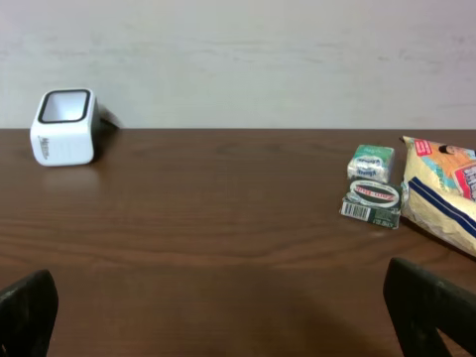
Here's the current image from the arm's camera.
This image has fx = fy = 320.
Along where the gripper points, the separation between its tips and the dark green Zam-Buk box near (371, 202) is 259 mm.
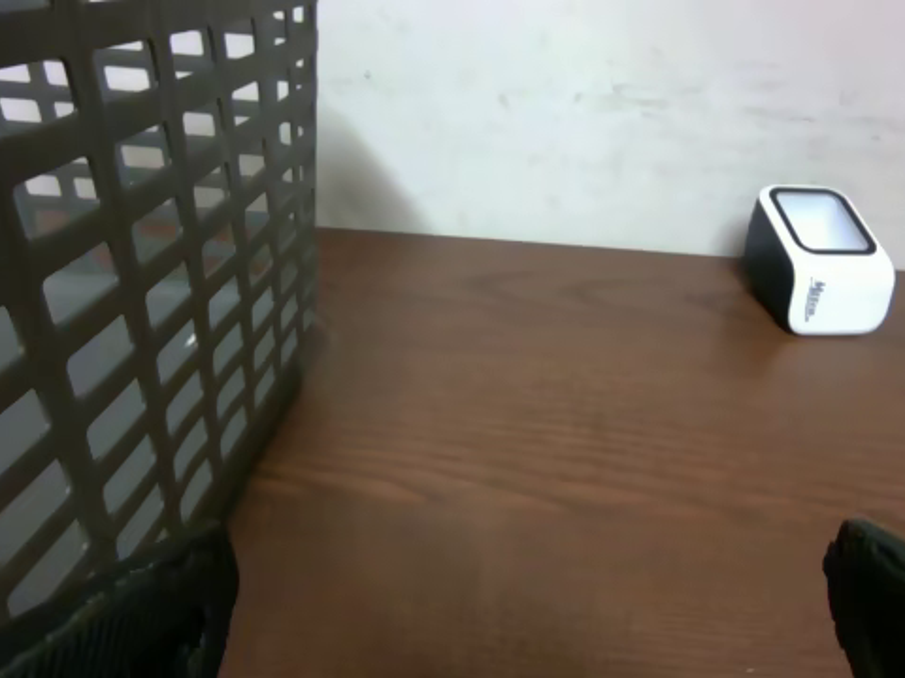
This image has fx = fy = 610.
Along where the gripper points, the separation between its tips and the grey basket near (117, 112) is 98 mm.
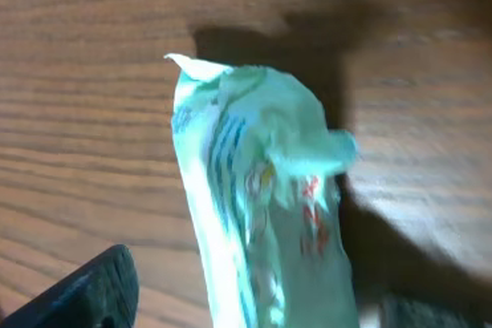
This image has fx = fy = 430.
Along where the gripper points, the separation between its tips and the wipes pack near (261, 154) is 25 mm.
